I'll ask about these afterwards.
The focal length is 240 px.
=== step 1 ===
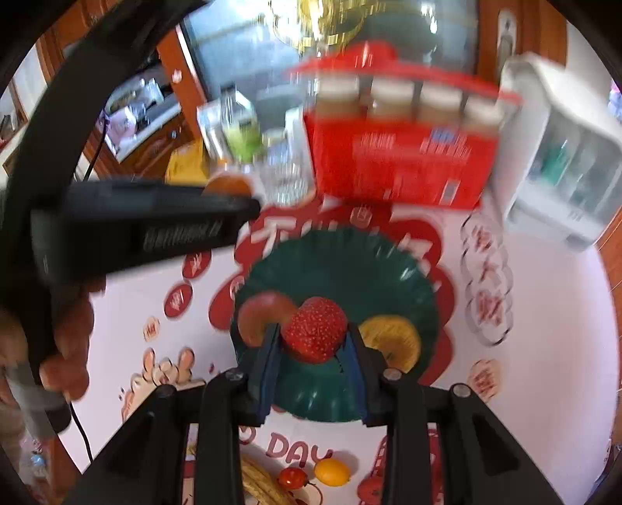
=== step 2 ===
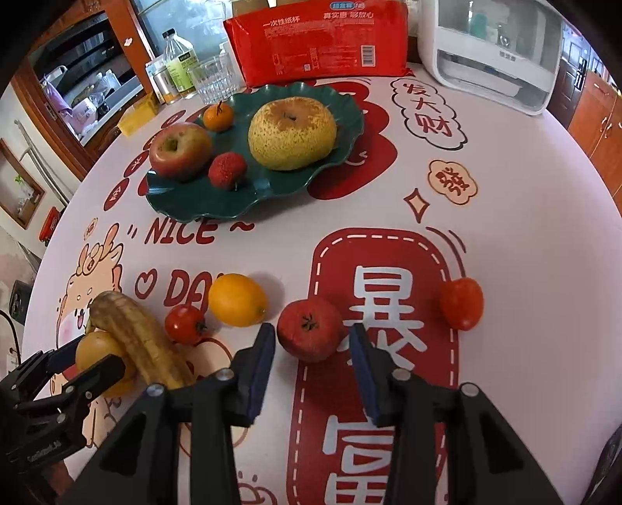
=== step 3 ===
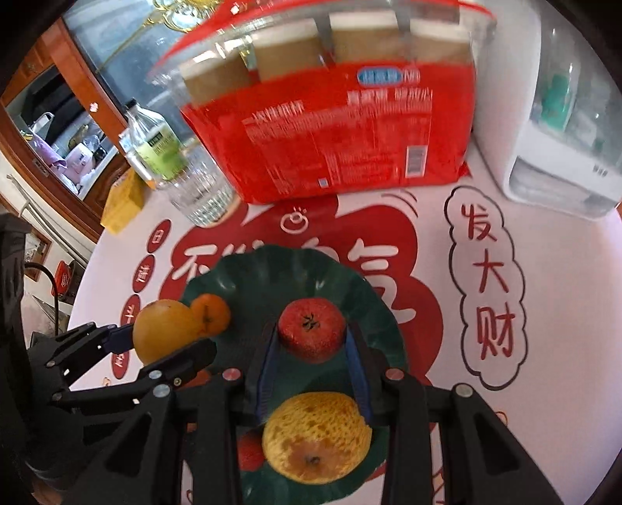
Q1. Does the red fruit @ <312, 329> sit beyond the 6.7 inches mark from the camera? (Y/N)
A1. N

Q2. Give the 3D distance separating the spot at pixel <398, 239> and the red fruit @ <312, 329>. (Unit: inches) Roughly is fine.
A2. 6

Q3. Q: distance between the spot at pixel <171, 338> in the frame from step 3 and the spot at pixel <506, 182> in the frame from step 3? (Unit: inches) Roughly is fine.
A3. 14

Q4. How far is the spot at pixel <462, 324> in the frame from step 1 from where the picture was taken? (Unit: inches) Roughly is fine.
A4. 10

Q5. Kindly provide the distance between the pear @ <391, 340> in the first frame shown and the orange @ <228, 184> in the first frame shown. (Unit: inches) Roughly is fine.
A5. 7

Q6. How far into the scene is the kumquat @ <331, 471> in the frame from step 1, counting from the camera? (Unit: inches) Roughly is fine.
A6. 6

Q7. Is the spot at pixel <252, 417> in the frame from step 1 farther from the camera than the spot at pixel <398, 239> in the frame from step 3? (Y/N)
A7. N

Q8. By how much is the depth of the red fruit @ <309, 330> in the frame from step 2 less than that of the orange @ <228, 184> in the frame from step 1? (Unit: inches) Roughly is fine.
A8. 2

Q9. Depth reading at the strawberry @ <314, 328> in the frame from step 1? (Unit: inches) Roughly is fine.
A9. 4

